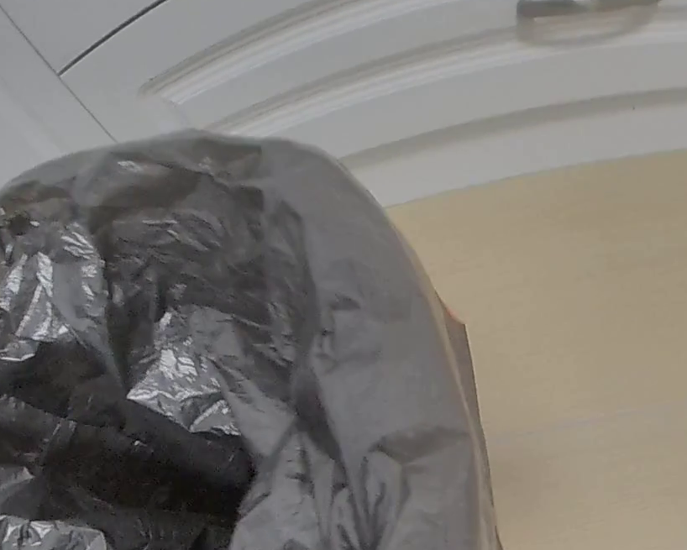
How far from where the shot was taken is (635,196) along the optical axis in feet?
1.129

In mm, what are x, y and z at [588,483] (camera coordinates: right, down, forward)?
(154, 131, 226)

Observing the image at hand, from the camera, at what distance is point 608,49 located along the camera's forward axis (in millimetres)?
292

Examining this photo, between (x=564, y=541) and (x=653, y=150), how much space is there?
37.4cm

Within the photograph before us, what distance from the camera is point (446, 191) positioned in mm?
437

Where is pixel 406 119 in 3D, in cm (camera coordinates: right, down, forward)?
(4.9, -13.3, 37.1)

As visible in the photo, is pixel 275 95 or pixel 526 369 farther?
pixel 275 95

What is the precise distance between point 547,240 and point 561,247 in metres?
0.015

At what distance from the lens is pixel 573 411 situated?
0.260m

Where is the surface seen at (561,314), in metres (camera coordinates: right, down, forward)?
(0.167, 0.026, 0.309)

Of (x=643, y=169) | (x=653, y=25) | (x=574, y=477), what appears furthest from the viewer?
(x=643, y=169)

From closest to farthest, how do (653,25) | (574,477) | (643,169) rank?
(574,477), (653,25), (643,169)

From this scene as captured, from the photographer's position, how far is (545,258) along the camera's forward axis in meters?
0.346

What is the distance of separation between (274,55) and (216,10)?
55 millimetres

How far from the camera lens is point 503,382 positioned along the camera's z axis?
0.298 metres

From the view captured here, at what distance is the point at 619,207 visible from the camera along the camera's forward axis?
0.345 metres

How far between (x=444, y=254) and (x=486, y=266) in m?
0.044

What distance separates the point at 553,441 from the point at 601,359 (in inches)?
2.86

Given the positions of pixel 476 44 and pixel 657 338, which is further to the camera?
pixel 476 44

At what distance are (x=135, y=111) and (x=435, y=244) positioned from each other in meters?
0.290

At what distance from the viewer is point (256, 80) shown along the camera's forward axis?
13.85 inches

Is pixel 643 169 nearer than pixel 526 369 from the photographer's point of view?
No

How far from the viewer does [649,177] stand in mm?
351
